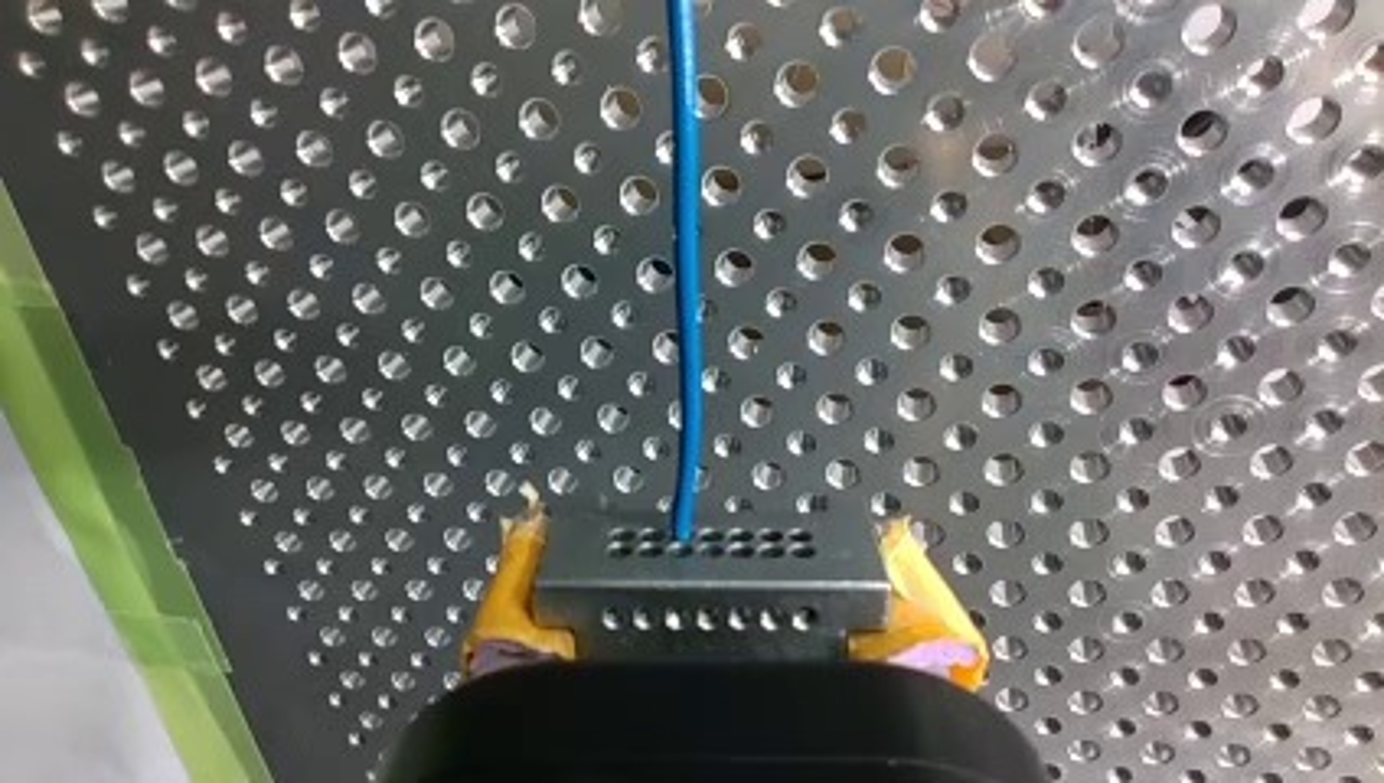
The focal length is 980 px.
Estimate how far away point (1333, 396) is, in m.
0.222
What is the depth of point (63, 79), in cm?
24.8
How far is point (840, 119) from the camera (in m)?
0.214
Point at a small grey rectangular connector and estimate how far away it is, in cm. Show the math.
Pixel: (762, 592)
Edge pixels: (536, 585), (889, 585)
Apparent size = 889 - 536 = 353 px
Real size ≈ 4.3 cm
Depth = focal length * real size / apparent size = 980 * 4.3 / 353 = 11.9 cm
